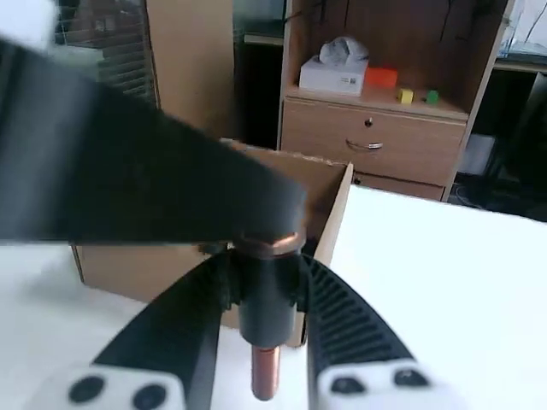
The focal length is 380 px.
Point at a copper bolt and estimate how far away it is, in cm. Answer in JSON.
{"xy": [266, 376], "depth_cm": 14.1}
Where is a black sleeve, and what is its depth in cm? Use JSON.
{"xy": [267, 308], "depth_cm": 12.3}
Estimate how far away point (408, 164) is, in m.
1.089
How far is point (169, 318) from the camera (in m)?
0.096
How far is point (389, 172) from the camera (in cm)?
111.6
